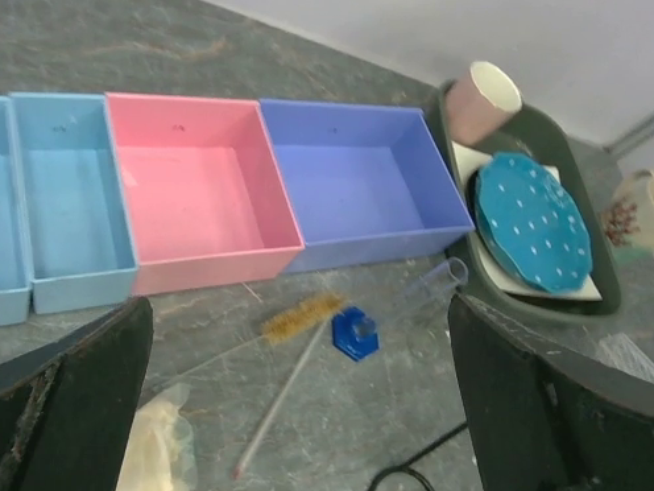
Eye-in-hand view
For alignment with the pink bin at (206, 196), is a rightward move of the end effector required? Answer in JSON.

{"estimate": false}

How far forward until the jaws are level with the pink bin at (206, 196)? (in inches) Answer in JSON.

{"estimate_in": 11.8}

